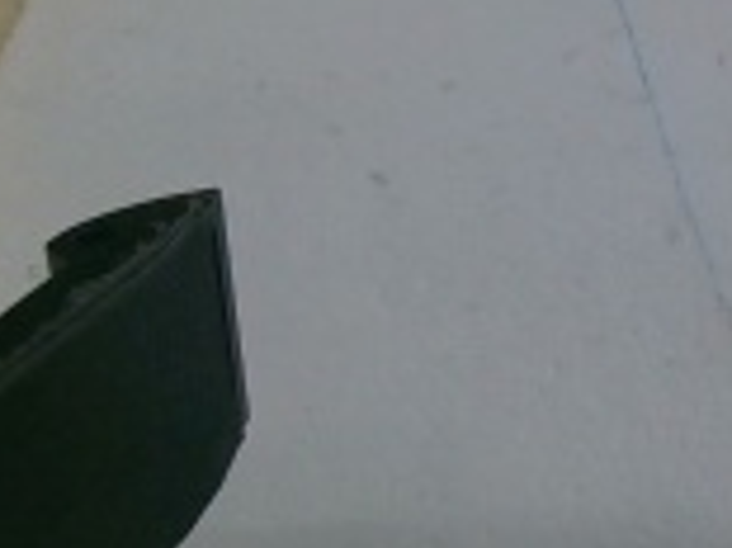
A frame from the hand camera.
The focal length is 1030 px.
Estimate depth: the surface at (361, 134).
roughly 21.7 cm
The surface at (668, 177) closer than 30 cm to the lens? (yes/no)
yes
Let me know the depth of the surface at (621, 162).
roughly 20.9 cm
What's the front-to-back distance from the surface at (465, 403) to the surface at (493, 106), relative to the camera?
roughly 4.5 cm
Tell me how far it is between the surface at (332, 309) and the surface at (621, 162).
roughly 6.7 cm
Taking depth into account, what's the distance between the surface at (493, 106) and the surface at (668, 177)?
roughly 4.1 cm
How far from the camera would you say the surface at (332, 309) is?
roughly 19.0 cm
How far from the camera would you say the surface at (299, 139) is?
roughly 21.7 cm
